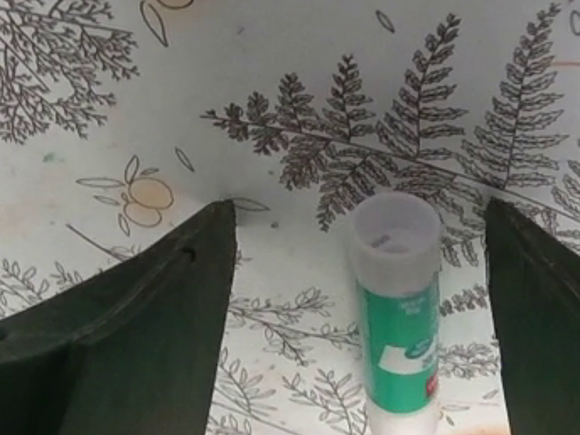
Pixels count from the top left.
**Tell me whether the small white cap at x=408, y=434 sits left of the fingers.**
no

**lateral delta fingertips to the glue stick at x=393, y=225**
To line the gripper up with the glue stick at x=393, y=225, it needs to move 0.3 in to the right.

